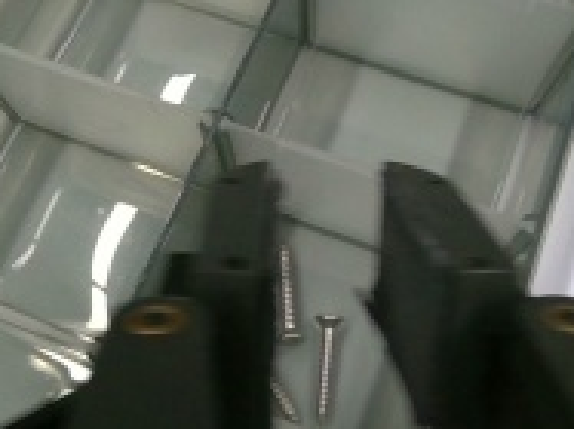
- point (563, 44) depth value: 0.144 meters.
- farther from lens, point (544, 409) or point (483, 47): Point (483, 47).
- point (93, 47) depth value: 0.184 meters.
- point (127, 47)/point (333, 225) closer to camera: Point (333, 225).
